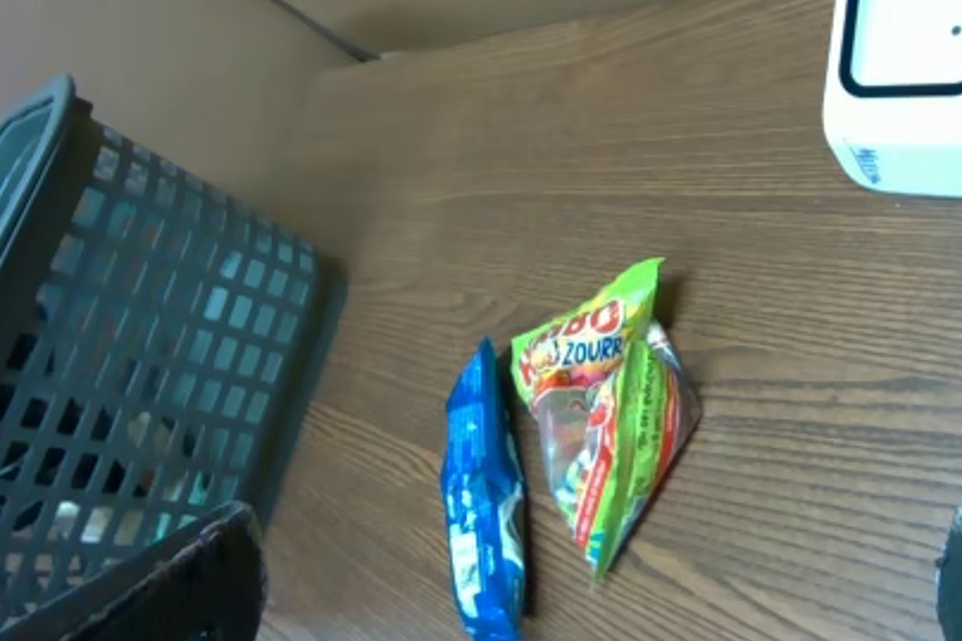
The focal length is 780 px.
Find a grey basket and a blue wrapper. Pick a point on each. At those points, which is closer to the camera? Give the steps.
Grey basket: at (110, 418), depth ≈ 57.5 cm
Blue wrapper: at (479, 468), depth ≈ 48.4 cm
Comparison: 48.4 < 57.5
Closer to the camera: blue wrapper
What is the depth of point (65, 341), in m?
0.55
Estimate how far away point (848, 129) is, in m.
0.38
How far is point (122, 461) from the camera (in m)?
0.58
